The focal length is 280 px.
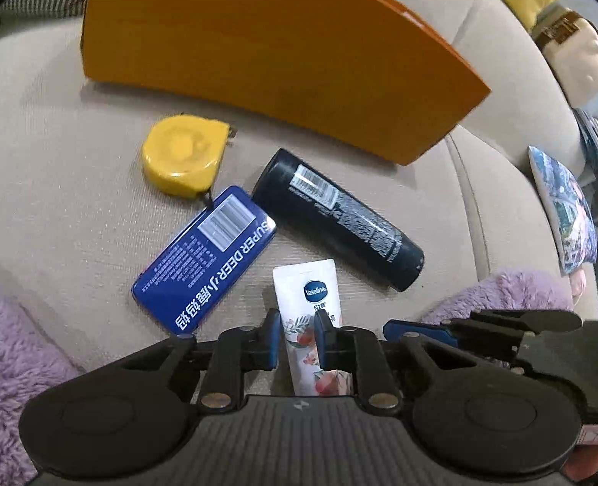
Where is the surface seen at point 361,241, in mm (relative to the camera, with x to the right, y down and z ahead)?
(37, -1, 168)

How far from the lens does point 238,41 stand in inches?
5.12

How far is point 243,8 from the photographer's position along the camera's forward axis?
11.1 centimetres

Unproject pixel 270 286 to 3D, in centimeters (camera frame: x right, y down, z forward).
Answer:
(-1.6, 2.5, 16.0)

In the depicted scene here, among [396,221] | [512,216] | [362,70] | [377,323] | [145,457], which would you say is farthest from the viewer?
[512,216]

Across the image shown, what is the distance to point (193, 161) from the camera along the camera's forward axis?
13.6 cm

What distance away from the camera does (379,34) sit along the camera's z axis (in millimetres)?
127

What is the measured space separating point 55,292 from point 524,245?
0.558m

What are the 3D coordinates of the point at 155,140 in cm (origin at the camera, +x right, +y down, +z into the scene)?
(-7.4, -5.4, 12.9)

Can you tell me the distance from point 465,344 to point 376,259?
0.078 metres

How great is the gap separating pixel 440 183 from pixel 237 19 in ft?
0.824

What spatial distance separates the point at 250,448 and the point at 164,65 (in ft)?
0.620

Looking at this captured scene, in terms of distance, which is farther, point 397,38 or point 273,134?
point 273,134

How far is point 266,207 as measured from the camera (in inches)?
6.13

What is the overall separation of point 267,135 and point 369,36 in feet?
0.318

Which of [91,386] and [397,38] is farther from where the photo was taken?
[397,38]

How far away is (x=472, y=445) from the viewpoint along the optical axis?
0.127 feet

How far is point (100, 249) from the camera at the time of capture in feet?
0.398

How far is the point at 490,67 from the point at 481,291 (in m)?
0.434

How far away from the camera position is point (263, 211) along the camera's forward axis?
15.6cm

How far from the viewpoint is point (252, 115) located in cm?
18.9

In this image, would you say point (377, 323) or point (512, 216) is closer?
point (377, 323)

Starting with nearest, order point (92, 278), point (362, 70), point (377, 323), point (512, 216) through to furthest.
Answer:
point (92, 278) < point (362, 70) < point (377, 323) < point (512, 216)
